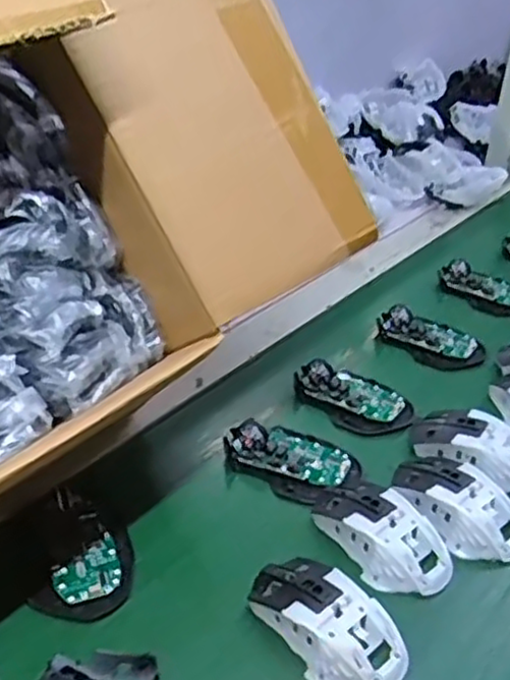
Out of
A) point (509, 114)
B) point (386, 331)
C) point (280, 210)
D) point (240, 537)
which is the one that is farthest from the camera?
point (509, 114)

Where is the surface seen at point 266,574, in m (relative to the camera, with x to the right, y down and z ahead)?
(0.007, 0.160, 0.473)

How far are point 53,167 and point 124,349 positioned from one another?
0.428 feet

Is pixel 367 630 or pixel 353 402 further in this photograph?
pixel 353 402

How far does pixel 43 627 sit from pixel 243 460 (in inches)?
7.91

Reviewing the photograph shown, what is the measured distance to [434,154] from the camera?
1056 mm

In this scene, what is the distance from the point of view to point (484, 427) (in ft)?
1.902

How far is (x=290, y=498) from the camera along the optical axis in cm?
55.8

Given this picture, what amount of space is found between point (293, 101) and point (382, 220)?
40.7 centimetres

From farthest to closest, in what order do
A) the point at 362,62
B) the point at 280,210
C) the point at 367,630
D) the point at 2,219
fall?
the point at 362,62 → the point at 280,210 → the point at 2,219 → the point at 367,630

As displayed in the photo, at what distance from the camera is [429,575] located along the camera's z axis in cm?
48.0

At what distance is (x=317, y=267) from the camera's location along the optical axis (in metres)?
0.590

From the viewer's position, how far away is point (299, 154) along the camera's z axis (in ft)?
1.854

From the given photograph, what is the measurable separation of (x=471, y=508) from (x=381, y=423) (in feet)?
0.436

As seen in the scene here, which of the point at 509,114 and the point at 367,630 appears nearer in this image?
the point at 367,630

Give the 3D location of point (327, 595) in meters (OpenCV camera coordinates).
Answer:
(0.046, 0.164, 0.442)

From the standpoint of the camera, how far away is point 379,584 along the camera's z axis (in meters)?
0.483

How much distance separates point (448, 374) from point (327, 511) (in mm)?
246

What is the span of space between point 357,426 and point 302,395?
6.2 centimetres

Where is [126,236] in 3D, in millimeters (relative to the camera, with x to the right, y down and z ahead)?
(-90, -71, 538)

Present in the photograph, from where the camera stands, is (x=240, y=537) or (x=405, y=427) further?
(x=405, y=427)

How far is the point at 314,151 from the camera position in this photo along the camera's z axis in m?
0.573

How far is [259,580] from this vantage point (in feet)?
1.548
